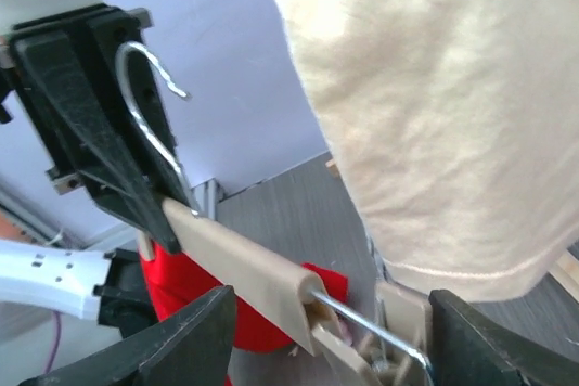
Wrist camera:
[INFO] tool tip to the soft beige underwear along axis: 2.4 inches
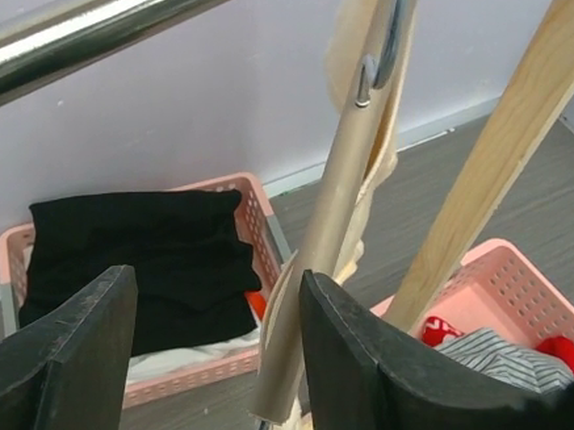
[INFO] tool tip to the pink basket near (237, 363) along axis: 6.8 inches
